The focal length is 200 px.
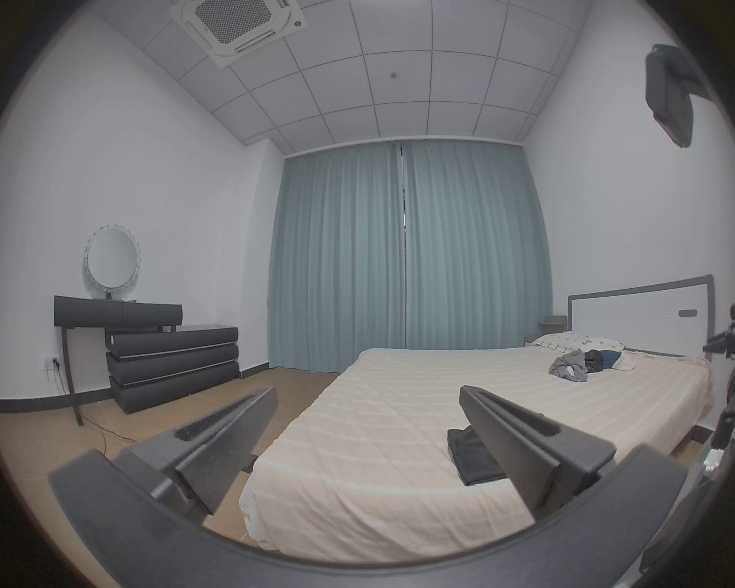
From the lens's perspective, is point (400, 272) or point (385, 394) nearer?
point (385, 394)

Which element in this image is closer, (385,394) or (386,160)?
(385,394)

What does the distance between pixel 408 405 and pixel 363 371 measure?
45.4 centimetres

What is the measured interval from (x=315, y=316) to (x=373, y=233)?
1.104 m

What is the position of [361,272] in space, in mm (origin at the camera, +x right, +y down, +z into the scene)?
(-52, -227, 2091)

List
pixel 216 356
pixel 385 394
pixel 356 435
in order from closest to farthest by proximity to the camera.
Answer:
pixel 356 435, pixel 385 394, pixel 216 356

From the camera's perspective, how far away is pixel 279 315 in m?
2.238

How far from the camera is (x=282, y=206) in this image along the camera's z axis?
93.60 inches

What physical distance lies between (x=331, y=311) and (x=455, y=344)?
1.328 meters

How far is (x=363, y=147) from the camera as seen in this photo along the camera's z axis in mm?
2246

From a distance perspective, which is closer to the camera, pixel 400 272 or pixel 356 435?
pixel 356 435

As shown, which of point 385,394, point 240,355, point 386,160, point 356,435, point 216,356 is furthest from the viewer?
point 386,160

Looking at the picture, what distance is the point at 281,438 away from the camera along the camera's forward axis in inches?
16.11

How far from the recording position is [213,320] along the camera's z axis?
6.022ft

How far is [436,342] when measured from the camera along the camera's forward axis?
188.1 centimetres

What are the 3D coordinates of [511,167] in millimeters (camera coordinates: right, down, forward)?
(1816, -1591, 1871)

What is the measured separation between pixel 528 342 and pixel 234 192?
12.583ft

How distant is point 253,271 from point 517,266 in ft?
9.510

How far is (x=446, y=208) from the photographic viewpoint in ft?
6.492

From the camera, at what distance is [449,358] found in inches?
51.90

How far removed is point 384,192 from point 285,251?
1374 mm

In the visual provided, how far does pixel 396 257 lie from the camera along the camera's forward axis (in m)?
2.038

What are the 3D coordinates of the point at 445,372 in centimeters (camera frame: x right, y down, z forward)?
(42.6, 42.6, 99.9)
